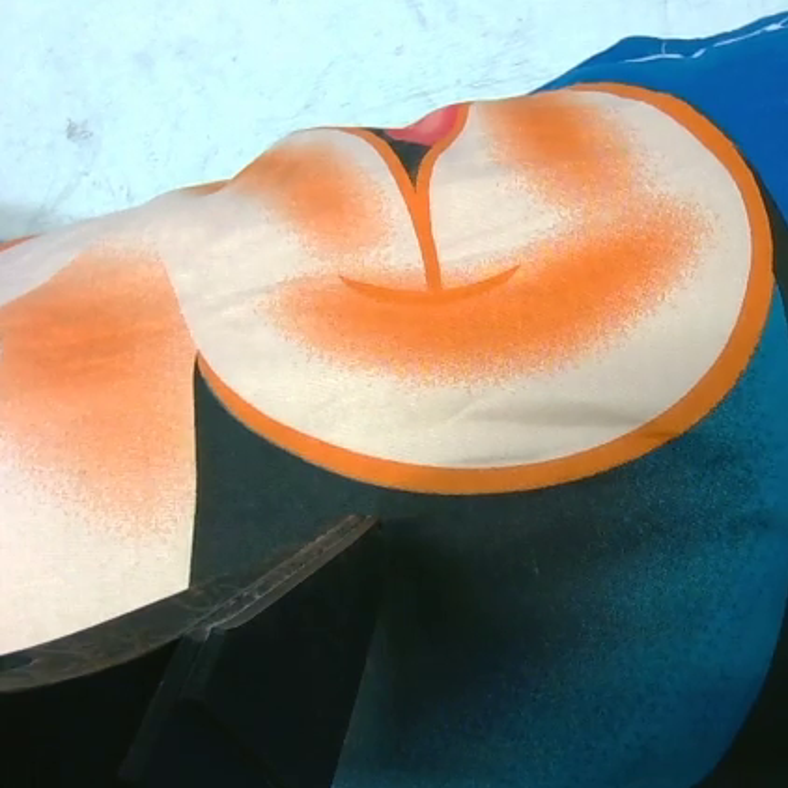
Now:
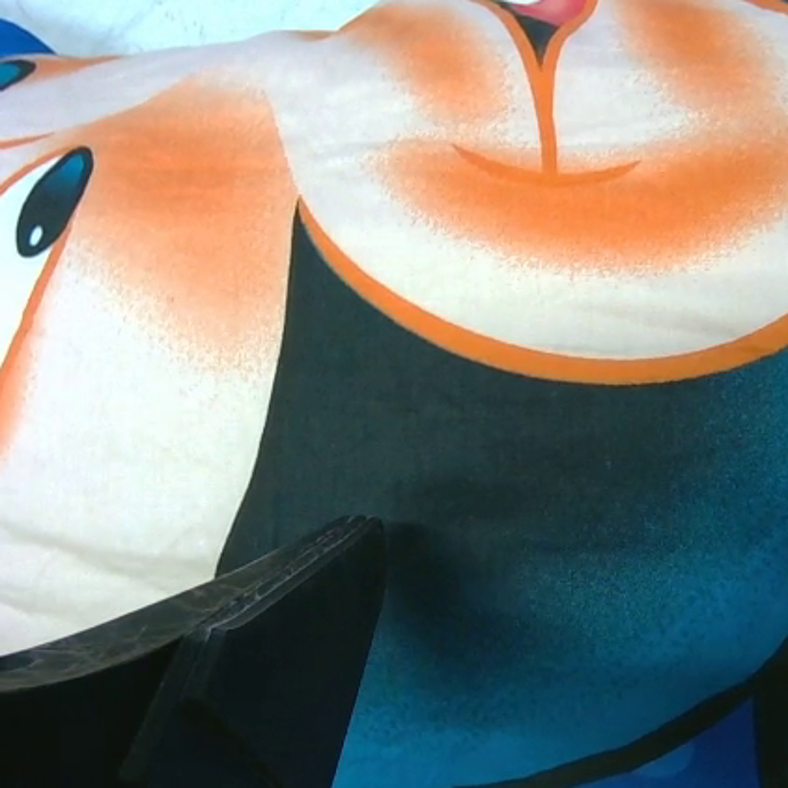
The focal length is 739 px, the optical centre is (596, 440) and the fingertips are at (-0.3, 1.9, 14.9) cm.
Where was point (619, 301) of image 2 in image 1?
[519, 406]
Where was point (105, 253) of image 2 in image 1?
[15, 436]
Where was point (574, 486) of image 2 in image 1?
[507, 598]
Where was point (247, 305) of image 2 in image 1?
[158, 466]
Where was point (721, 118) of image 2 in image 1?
[593, 211]
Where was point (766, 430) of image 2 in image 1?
[686, 510]
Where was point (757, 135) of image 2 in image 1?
[629, 223]
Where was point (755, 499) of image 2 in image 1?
[689, 581]
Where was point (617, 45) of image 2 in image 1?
[487, 156]
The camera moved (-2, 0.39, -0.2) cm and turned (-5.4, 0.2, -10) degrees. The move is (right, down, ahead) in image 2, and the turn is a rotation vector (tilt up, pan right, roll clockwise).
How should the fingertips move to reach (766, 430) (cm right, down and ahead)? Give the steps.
In image 1: (686, 510)
Lens distortion: small
Corrected for the turn = (686, 510) rotated by (5.4, -0.2, 10) degrees = (676, 455)
Disparity in x = 676 - 766 = -90 px
Pixels from centre = 676 - 596 = 80 px
Depth = (focal length * move right - pixels from centre * move ahead) / disparity = (739 * (-2) - 80 * (-0.2)) / (-90) = (-1478 - (-16)) / (-90) = -1462 / (-90) = 16.2 cm
Right of the camera = (x - centre x) * depth / focal length = (766 - 596) * 16.2 / 739 = 3.7 cm
Down from the camera = (y - centre y) * depth / focal length = (430 - 440) * 16.2 / 739 = -0.2 cm
Offset = (right, down, depth) - fingertips = (3.7, -0.2, 16.2) - (-0.3, 1.9, 14.9) = (4.0, -2.1, 1.3) cm
Between the fingers? no
